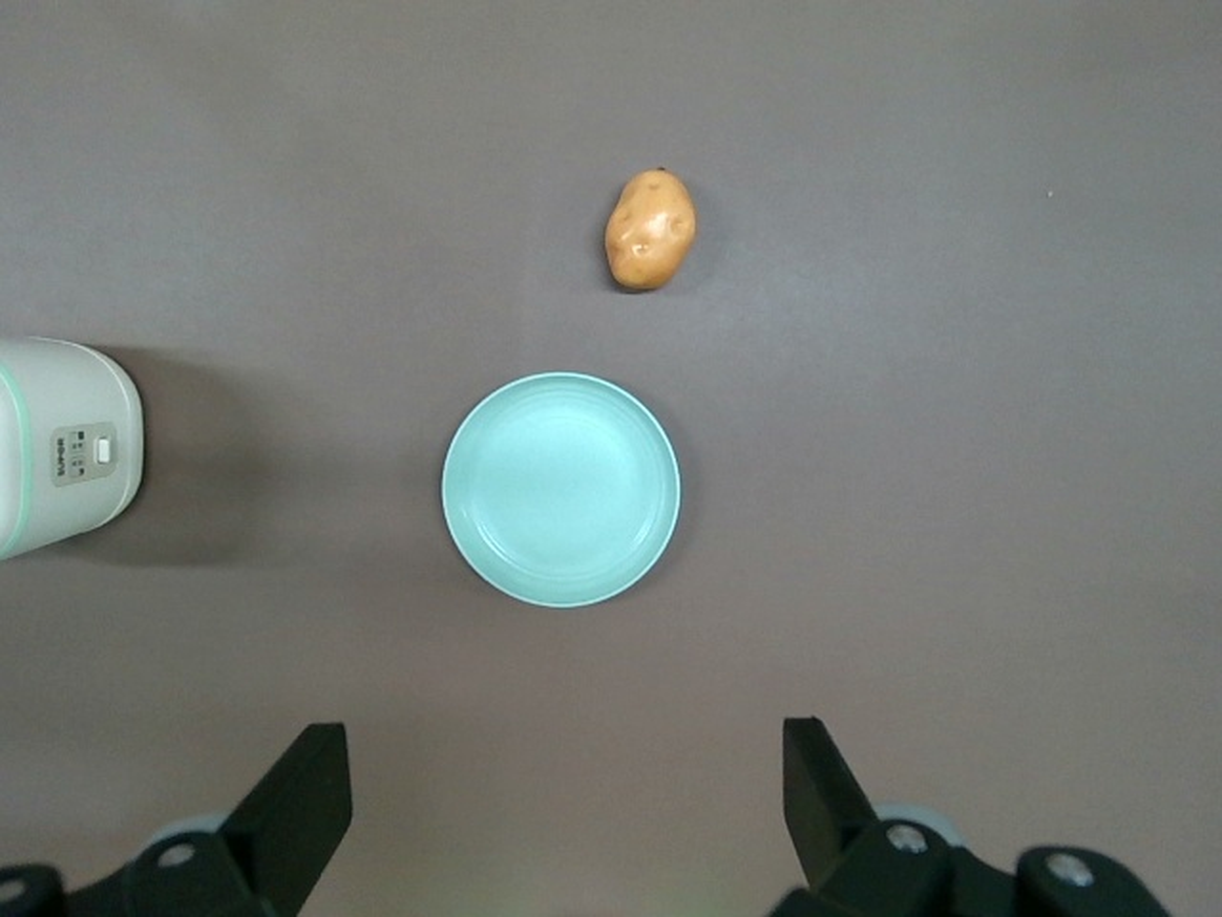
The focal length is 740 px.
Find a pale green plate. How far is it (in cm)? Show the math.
Location: (564, 490)
Edges: (442, 490), (680, 490)
Size in the image = 680 − 442 = 238 px
Actual size ≈ 19.8 cm
Distance = focal length × actual size ÷ size in the image = 740 × 19.8 ÷ 238 = 61.6 cm
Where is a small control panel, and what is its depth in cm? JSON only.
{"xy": [83, 457], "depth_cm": 53.9}
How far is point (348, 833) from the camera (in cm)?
67.7
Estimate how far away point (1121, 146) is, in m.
0.597
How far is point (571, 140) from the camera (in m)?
0.597
